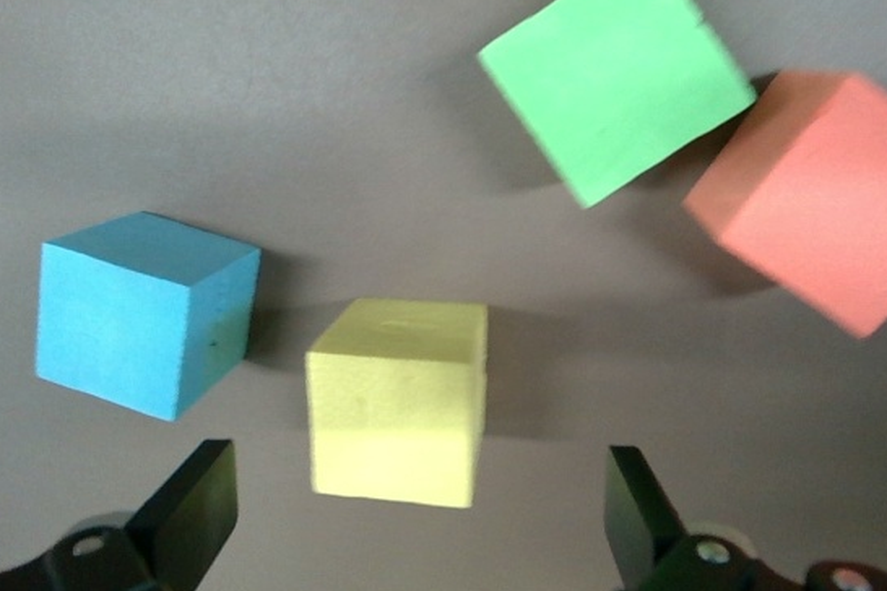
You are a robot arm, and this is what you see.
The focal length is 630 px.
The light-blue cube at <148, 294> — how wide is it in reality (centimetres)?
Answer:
8.7cm.
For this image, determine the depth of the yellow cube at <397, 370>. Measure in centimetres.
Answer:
22.2cm.
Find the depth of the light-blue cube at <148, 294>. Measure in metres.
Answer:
0.233m.
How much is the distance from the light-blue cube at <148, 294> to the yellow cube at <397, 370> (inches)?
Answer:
3.8in.
